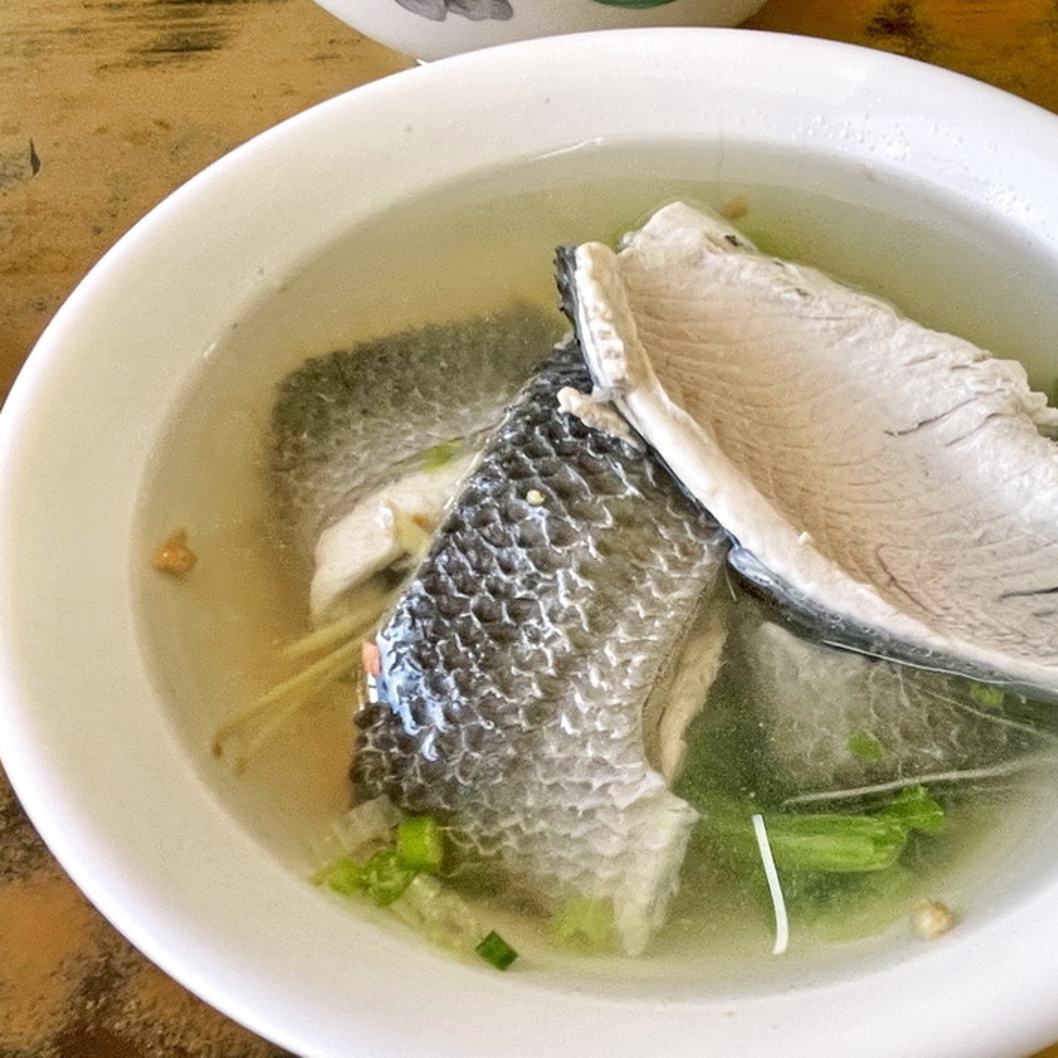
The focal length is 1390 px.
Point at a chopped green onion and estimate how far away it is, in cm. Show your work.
Location: (836, 842)
Edge pixels: (770, 839), (906, 845)
Size in the image = √((906 − 770)² + (845 − 839)²) = 136 px
True size ≈ 1.9 cm
Depth = focal length × true size / size in the image = 1390 × 1.9 / 136 = 19.4 cm
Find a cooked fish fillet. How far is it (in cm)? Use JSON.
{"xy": [927, 485], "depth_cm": 21.2}
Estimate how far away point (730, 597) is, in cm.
20.7
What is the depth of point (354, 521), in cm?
20.9
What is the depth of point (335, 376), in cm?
22.2
